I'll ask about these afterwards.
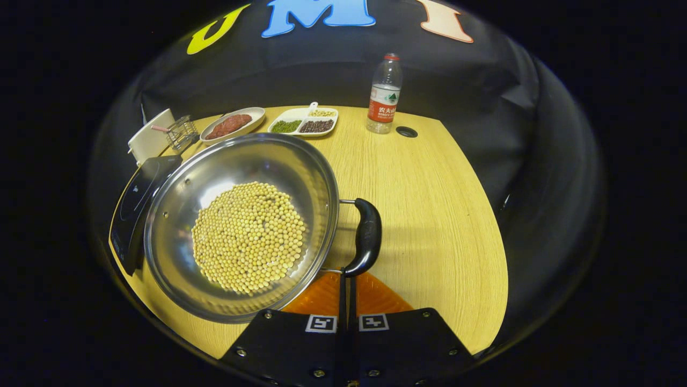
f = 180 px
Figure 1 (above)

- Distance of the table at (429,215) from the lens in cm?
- ~22.5 centimetres
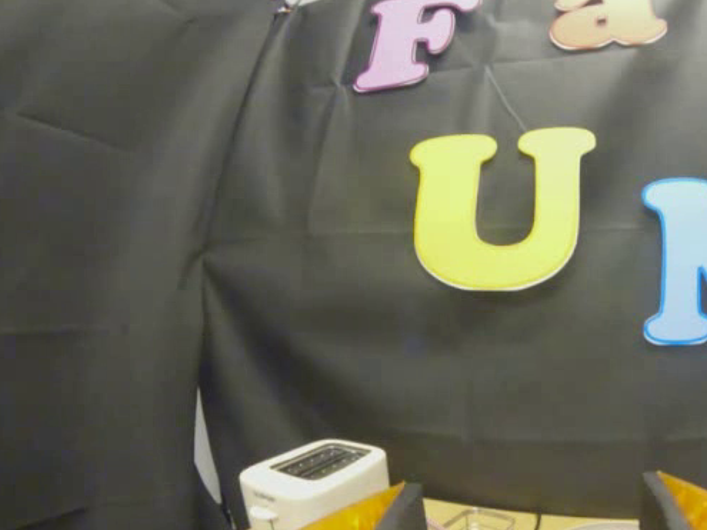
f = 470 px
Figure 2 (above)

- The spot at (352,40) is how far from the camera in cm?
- ~109.0 centimetres
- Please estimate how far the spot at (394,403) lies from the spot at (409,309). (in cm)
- ~20.6 centimetres
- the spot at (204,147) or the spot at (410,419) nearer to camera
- the spot at (410,419)
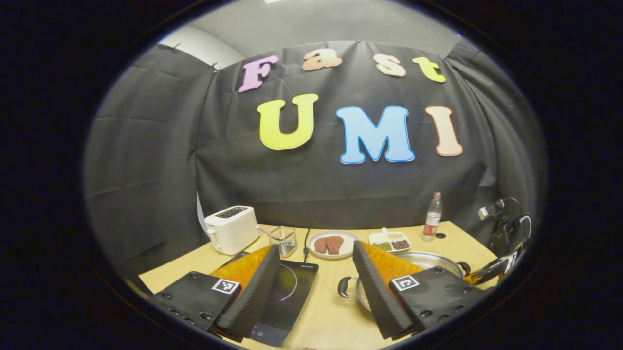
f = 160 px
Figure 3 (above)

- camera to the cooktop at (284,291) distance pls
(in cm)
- ~28.1 centimetres
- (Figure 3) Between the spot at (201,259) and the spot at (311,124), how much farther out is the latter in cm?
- ~32.6 centimetres
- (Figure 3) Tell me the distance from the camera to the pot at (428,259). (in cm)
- ~29.9 centimetres
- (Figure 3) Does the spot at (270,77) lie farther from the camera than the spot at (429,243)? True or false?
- true
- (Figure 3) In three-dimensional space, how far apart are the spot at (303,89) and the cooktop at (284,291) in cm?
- ~99.2 centimetres
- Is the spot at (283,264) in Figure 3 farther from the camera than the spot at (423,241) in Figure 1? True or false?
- true
